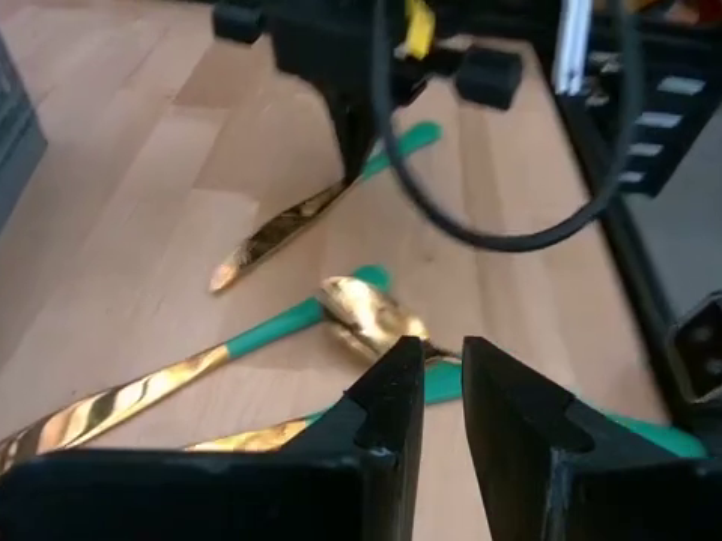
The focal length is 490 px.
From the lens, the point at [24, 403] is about 22.7cm away.
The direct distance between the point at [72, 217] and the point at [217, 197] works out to 8.7cm.
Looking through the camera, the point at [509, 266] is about 30.8cm away.
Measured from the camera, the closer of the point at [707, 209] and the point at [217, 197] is the point at [217, 197].
